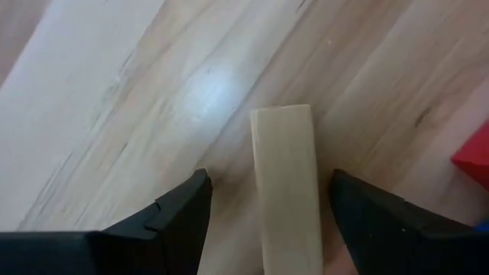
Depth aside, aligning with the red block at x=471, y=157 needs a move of 8 centimeters to the right and 2 centimeters up.
